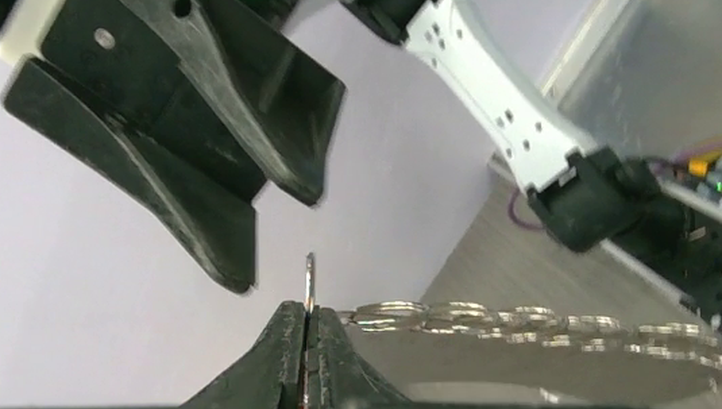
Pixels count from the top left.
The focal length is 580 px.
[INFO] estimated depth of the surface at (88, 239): 0.731 metres
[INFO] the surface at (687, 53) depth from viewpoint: 0.650 metres
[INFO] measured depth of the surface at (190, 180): 0.214 metres
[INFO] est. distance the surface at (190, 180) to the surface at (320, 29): 0.536 metres
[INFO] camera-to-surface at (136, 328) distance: 0.802 metres
